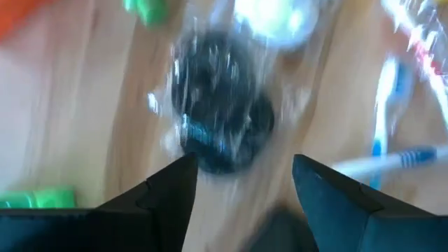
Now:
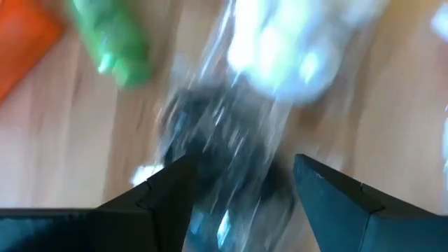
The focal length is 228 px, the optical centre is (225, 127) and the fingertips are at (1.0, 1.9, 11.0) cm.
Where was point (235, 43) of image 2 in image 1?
out of view
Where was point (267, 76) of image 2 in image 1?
[263, 27]
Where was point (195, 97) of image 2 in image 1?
[204, 38]
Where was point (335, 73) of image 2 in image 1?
[312, 30]
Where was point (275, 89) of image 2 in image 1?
[268, 37]
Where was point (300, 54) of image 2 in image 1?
[289, 11]
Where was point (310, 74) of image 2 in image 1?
[295, 29]
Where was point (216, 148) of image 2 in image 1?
[217, 79]
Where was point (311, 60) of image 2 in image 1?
[297, 17]
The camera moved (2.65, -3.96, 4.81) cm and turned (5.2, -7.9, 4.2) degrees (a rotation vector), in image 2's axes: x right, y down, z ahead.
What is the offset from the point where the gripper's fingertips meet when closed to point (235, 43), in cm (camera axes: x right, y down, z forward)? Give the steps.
Same point in image 1: out of view, so can't triangulate
Depth by eye ≈ 15.7 cm
Right of the camera = (x - centre x) * depth / focal length = (235 - 225) * 15.7 / 228 = 0.7 cm
Down from the camera = (y - centre y) * depth / focal length = (43 - 127) * 15.7 / 228 = -5.8 cm
From the fingertips = (right, down, depth) - fingertips = (0.7, -5.8, 15.7) - (1.0, 1.9, 11.0) = (-0.3, -7.7, 4.7) cm
Between the fingers? no
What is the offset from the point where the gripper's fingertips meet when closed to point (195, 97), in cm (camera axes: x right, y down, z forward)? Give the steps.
Same point in image 1: (204, 38)
Lens distortion: small
Corrected for the turn = (204, 38) rotated by (-5.2, 7.9, -4.2) degrees = (230, 62)
Disparity in x = 230 - 195 = 35 px
Pixels from centre = 230 - 225 = 5 px
Depth = (focal length * move right - pixels from centre * move ahead) / disparity = (228 * 2.65 - 5 * 4.81) / 35 = (604.2 - 24.05) / 35 = 580.15 / 35 = 16.6 cm
Right of the camera = (x - centre x) * depth / focal length = (195 - 225) * 16.6 / 228 = -2.2 cm
Down from the camera = (y - centre y) * depth / focal length = (97 - 127) * 16.6 / 228 = -2.2 cm
From the fingertips = (right, down, depth) - fingertips = (-2.2, -2.2, 16.6) - (1.0, 1.9, 11.0) = (-3.2, -4.1, 5.6) cm
Between the fingers? no
